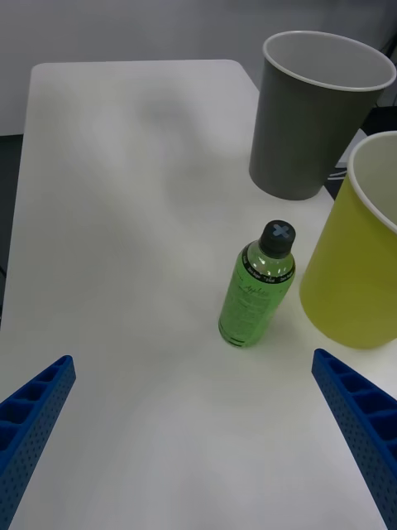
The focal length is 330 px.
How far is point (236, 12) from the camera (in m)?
1.647
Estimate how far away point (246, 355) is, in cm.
44.4
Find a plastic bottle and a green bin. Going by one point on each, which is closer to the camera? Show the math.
Plastic bottle: pixel (257, 290), depth ≈ 33.3 cm
Green bin: pixel (356, 281), depth ≈ 36.6 cm
Comparison: 33.3 < 36.6
Closer: plastic bottle
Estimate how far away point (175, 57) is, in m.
1.757
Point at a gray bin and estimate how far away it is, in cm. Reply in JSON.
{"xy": [307, 133], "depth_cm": 51.5}
